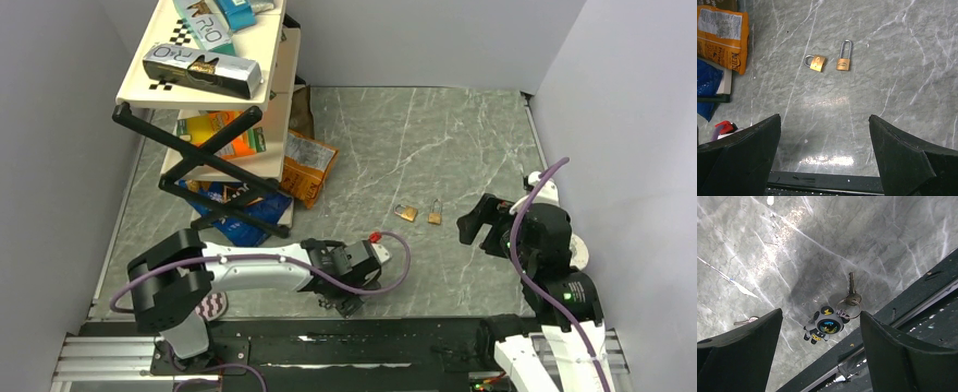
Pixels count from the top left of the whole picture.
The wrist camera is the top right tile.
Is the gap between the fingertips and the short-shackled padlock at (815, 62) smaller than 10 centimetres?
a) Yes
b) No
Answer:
b) No
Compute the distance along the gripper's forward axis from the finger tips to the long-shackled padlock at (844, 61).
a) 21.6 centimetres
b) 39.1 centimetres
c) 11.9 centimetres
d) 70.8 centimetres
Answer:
a) 21.6 centimetres
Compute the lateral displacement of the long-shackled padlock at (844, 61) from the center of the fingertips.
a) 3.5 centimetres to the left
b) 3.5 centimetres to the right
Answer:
b) 3.5 centimetres to the right
